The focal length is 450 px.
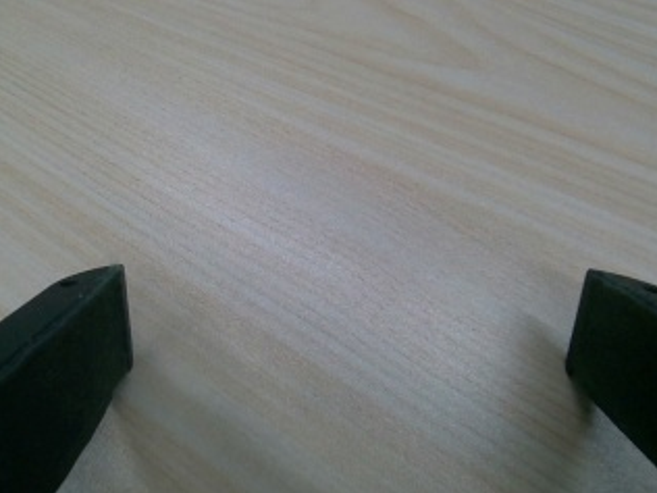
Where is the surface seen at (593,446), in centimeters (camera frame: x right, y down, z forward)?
(5.5, 4.1, 9.6)

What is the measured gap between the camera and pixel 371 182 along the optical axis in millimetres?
122

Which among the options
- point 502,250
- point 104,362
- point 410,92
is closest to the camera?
point 104,362

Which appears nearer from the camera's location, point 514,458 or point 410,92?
point 514,458

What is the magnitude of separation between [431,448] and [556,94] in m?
0.108

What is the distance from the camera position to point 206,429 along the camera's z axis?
0.093m

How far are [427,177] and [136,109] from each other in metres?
0.086

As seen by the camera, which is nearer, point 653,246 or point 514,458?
point 514,458

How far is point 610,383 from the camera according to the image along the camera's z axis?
3.07 inches

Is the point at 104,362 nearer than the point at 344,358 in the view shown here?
Yes

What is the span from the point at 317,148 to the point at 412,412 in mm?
72

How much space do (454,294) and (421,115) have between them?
0.055 m

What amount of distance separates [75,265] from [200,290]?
0.032 meters

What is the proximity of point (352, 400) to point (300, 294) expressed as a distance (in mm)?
27

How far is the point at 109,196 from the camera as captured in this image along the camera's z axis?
116 millimetres

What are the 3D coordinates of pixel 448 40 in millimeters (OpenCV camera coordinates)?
(38, -66, 147)

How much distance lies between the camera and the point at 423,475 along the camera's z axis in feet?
0.301

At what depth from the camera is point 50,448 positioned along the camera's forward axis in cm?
5.8

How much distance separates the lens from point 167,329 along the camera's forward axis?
0.102 m

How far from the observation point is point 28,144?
0.400 ft

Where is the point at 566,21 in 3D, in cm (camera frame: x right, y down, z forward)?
(7.8, -7.4, 15.3)

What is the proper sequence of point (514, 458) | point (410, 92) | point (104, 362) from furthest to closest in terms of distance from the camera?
point (410, 92), point (514, 458), point (104, 362)

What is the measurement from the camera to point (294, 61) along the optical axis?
0.140 meters
